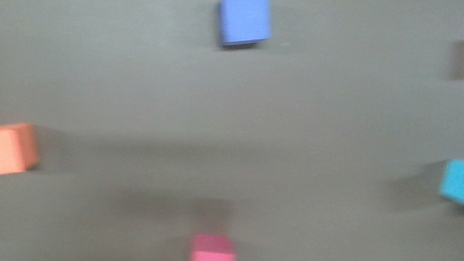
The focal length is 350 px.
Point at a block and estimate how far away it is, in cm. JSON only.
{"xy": [3, 149], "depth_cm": 48.7}
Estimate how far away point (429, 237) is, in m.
0.607
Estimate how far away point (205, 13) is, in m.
0.508
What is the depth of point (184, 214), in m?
0.583
